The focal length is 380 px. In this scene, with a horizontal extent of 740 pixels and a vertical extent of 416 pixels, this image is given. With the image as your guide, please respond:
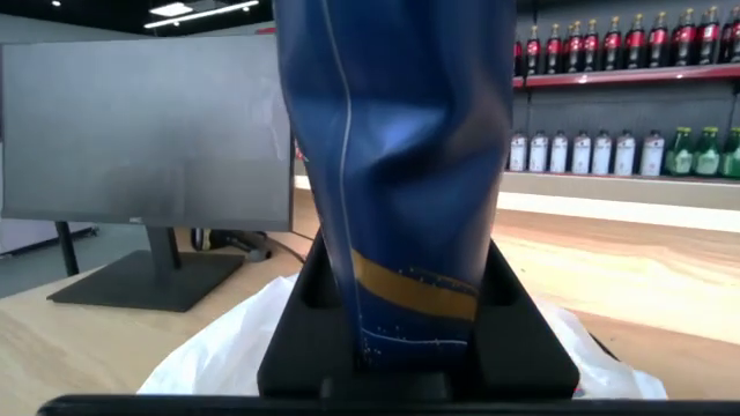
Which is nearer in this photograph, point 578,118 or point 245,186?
point 245,186

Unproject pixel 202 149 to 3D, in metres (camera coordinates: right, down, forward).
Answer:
(-0.245, -0.092, 0.561)

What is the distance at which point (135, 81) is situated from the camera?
588mm

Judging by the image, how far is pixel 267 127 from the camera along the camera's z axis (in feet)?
1.742

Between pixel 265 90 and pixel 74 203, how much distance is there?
40.3 cm

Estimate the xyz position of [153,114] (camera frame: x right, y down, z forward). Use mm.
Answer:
(-335, -151, 587)

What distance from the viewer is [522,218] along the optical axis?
1.642 ft

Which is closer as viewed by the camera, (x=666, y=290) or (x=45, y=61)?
(x=666, y=290)

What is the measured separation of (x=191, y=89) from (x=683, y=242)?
674mm

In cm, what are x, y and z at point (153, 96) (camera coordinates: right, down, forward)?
(-33.4, -17.9, 58.5)

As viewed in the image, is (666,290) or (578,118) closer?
(666,290)

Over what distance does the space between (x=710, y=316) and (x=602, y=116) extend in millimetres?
1452

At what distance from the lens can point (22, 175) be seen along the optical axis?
65.3 centimetres

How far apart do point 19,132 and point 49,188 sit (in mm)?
108

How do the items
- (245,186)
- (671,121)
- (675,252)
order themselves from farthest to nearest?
(671,121) > (245,186) > (675,252)

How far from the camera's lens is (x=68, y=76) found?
1.970 feet

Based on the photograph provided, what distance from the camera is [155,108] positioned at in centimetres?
58.6

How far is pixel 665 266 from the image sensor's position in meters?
0.435

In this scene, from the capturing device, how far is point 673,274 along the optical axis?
433 millimetres

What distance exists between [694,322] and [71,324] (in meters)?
0.789

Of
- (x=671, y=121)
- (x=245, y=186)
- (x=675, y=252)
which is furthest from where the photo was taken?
(x=671, y=121)

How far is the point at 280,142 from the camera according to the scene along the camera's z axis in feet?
1.725

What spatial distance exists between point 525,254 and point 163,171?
21.66 inches
